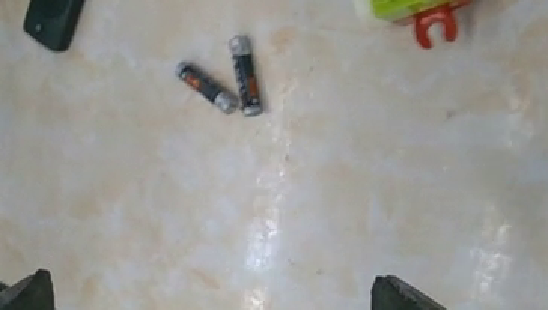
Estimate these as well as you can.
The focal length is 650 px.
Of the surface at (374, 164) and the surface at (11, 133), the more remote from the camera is the surface at (11, 133).
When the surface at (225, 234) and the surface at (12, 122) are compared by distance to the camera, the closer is the surface at (225, 234).
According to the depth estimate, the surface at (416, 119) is 31 centimetres from the camera.
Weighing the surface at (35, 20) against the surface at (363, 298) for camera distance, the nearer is the surface at (363, 298).
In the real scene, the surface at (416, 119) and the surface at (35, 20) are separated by 26 centimetres, point to point.
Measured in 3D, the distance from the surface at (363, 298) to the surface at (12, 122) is 28 centimetres.
